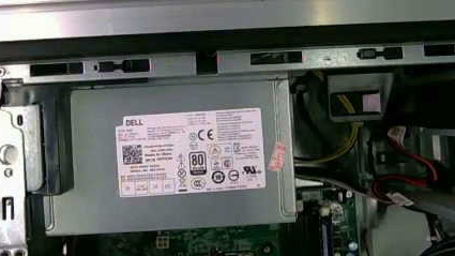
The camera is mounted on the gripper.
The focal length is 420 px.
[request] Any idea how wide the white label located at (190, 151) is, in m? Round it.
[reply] About 0.04 m
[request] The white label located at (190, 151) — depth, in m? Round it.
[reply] About 0.22 m
